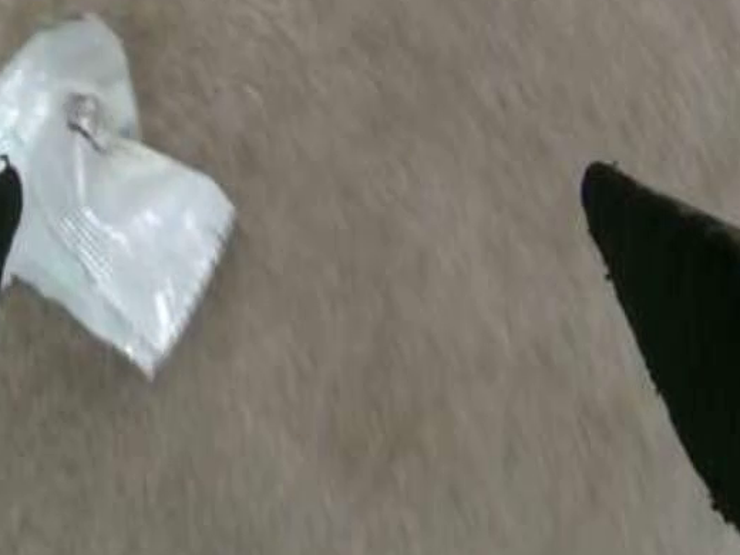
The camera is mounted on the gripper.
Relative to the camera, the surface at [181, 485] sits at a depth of 20.6 centimetres.
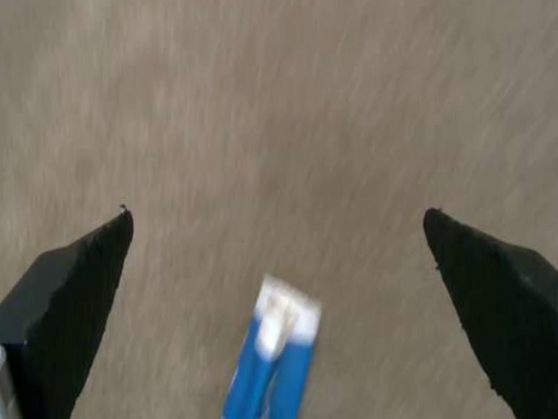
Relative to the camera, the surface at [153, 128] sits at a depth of 46.7 centimetres.
